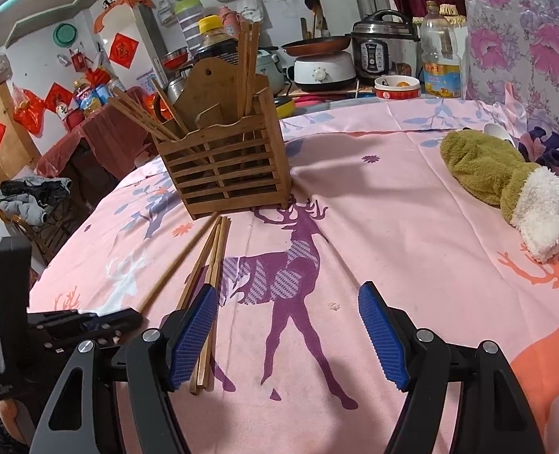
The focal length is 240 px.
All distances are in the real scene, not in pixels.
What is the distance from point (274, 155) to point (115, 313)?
0.777ft

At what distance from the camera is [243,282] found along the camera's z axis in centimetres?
22.0

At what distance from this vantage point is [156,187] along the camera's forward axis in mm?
467

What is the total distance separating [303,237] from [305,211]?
4.2 cm

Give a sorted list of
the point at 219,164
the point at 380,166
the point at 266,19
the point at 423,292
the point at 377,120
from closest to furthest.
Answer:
the point at 423,292
the point at 219,164
the point at 380,166
the point at 377,120
the point at 266,19

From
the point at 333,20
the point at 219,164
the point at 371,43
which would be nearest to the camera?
the point at 219,164

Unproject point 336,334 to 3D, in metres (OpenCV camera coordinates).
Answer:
(0.040, 0.076, 0.158)

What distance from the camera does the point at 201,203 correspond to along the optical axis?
0.312 m

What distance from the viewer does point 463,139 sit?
20.1 cm

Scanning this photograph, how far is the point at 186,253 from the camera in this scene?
274mm

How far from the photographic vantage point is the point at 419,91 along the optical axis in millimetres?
448

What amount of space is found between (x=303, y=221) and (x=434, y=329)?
6.67 inches

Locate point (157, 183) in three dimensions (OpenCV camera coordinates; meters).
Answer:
(-0.269, -0.094, 0.484)

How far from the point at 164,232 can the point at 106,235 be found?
16.9 cm

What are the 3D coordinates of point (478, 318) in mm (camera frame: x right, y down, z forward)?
(144, 68, 124)

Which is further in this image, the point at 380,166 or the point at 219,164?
the point at 380,166

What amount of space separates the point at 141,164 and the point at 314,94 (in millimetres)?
1666

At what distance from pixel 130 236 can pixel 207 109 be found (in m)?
0.228

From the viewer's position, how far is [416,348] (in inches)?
2.63

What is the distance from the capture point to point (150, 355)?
65 mm

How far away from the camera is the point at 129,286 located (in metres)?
0.253

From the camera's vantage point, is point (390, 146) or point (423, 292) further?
point (390, 146)

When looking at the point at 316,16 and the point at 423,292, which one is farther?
the point at 316,16
